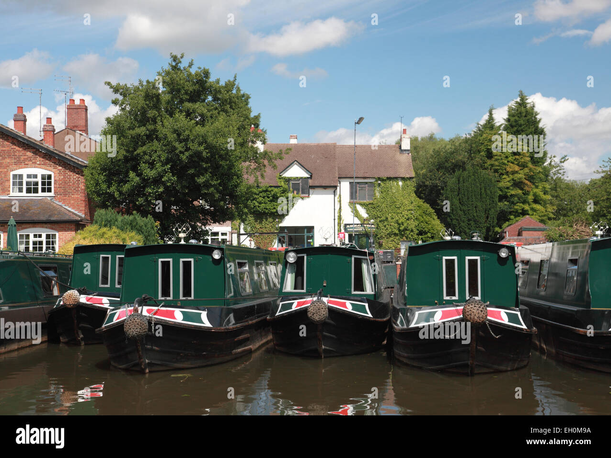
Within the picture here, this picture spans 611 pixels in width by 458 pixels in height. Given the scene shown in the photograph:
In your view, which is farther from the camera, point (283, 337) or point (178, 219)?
point (178, 219)

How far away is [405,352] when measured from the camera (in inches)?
466

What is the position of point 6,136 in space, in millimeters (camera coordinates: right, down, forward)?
(-14346, -4425, 27493)

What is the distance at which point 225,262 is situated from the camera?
12923 mm

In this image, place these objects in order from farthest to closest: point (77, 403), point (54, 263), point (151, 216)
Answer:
point (151, 216), point (54, 263), point (77, 403)

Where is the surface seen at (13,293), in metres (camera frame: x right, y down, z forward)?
(-7.29, 1.61, 14.32)

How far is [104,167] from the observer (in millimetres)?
25264

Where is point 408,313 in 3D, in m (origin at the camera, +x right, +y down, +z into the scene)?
(2.10, 1.73, 11.77)

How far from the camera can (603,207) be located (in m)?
38.0

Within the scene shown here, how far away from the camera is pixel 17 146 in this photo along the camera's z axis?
90.0 feet

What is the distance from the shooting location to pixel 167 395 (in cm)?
974

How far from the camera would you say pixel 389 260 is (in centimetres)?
2780

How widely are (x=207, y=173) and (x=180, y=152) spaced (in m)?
1.48

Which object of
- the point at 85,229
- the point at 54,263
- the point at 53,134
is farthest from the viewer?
the point at 53,134

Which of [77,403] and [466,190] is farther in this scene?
[466,190]

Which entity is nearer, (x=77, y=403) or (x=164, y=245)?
(x=77, y=403)

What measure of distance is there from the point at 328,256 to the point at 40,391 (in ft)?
22.9

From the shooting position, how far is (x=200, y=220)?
93.0 ft

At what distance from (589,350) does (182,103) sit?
22.0m

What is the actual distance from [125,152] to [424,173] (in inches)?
1254

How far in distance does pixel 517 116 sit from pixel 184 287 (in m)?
43.7

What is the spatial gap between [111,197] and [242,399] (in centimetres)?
1828

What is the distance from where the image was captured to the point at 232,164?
2621 centimetres
